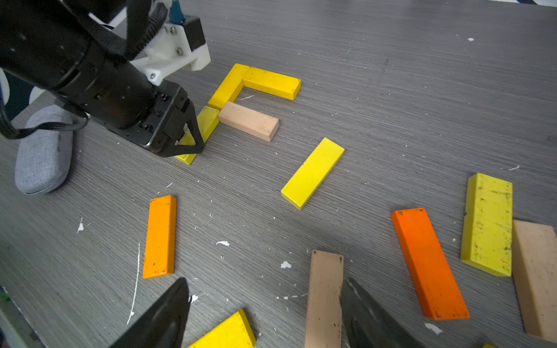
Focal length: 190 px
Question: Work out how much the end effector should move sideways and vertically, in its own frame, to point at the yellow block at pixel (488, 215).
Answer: Right by 8.2 inches / down by 1.0 inches

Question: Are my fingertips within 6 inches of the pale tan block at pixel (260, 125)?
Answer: Nope

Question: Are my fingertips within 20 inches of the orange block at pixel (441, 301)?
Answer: Yep

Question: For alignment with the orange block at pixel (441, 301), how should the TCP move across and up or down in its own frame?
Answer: Right by 5.7 inches / down by 3.0 inches

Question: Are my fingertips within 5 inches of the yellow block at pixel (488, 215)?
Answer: Nope

